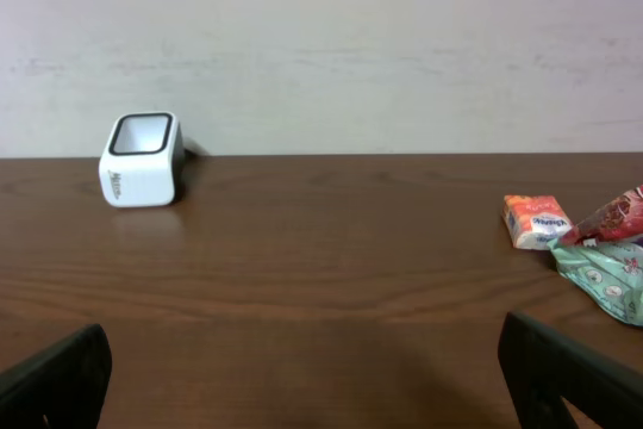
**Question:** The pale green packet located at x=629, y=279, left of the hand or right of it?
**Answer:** Right for the pale green packet located at x=629, y=279.

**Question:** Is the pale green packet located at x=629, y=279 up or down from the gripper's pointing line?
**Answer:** Shift down.

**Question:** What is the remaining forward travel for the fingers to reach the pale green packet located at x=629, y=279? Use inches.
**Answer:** 7.5 in more.

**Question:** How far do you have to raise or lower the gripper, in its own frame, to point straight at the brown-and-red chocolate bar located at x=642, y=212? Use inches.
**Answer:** Shift 2.3 in down.

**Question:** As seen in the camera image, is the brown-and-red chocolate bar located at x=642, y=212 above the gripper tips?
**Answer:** Yes.

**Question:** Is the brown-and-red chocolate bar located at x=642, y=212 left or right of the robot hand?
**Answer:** Confirmed: right.

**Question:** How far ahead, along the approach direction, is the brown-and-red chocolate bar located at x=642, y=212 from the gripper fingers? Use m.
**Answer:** 0.217 m more.

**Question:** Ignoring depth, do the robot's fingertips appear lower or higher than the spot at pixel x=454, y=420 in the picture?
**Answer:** In the picture, the robot's fingertips appear higher than the spot at pixel x=454, y=420.

